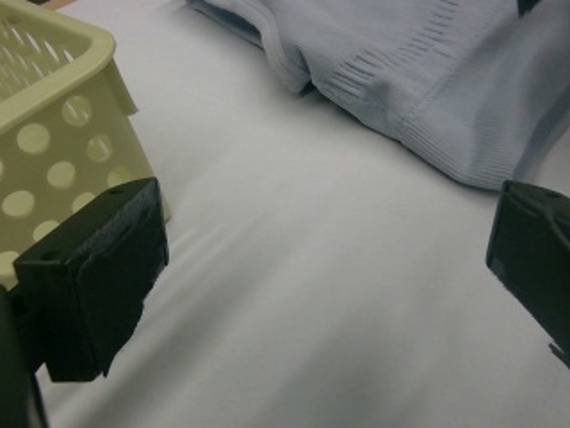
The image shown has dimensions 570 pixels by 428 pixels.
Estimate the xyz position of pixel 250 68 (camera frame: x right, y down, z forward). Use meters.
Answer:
(-0.023, -0.097, 0.260)

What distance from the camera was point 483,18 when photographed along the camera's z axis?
208 mm

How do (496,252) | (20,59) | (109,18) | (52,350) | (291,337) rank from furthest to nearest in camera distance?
(109,18) → (20,59) → (291,337) → (496,252) → (52,350)

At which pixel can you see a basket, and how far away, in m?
(40,141), 0.118 m

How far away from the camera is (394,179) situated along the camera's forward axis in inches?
7.14

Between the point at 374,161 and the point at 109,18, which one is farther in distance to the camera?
the point at 109,18

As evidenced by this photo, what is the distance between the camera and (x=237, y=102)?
23.7cm

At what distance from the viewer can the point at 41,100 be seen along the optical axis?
10.5cm

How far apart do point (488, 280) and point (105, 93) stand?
0.494 feet

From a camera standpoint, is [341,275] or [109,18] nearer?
[341,275]

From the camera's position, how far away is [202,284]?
15.9 centimetres

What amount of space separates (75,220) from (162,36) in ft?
0.893

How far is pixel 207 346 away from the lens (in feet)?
0.464

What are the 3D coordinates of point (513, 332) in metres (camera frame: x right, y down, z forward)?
(0.079, 0.041, 0.130)

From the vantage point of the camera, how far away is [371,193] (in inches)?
7.00

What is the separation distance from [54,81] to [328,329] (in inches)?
4.57

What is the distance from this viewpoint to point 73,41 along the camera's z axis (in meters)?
0.132

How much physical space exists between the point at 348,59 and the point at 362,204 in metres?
0.079
